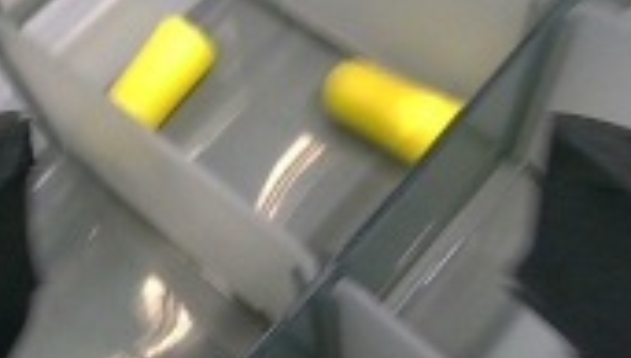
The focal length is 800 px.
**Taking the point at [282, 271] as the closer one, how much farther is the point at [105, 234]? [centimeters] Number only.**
3.8

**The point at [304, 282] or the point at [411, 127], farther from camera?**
point at [411, 127]

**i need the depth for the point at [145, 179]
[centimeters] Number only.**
11.7

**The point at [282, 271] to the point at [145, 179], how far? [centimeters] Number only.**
2.9

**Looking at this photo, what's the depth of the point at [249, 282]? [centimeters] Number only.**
12.0

